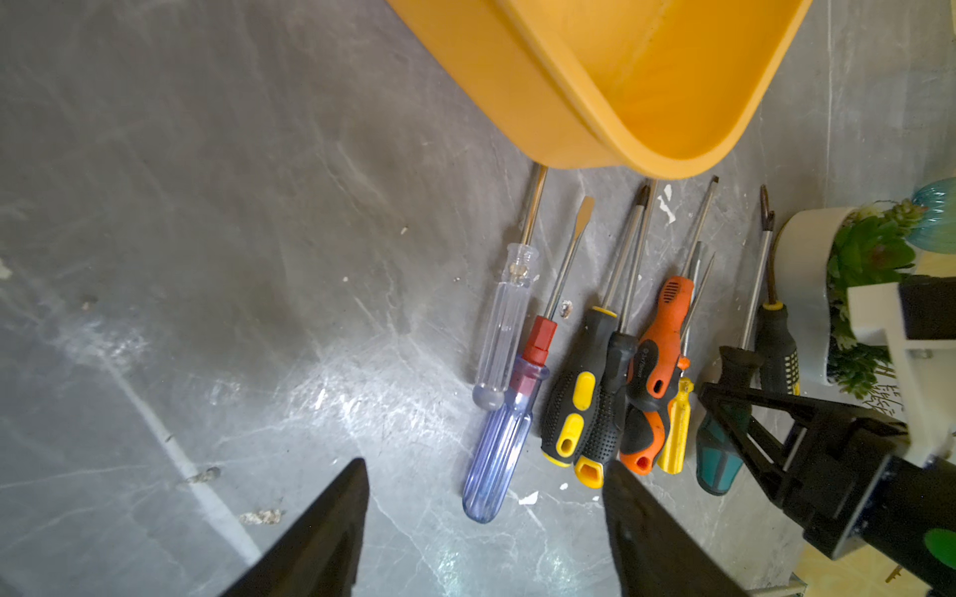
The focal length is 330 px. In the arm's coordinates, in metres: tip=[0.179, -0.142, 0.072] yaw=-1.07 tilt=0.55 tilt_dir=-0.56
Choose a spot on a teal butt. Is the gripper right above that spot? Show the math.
Teal butt: at (716, 455)
Where the gripper would land: (410, 377)
Offset right in the picture ≈ 0.230 m
Offset up in the picture ≈ -0.105 m
Picture right, in the arm's axes = (cos(yaw), sin(yaw)) = (cos(-1.07), sin(-1.07)) = (0.480, -0.877)
Picture up, in the arm's axes = (-sin(yaw), cos(yaw)) = (0.877, 0.480)
Move = offset right × picture right + offset up × picture up = 0.230 × (0.480, -0.877) + (-0.105) × (0.877, 0.480) = (0.018, -0.252) m
New position = tip + move = (0.179, -0.142) + (0.018, -0.252) = (0.197, -0.394) m
Distance to move = √(0.018² + (-0.252)²) = 0.253 m
Lined up (within 0.02 m)? 0.253 ≥ 0.02, so no
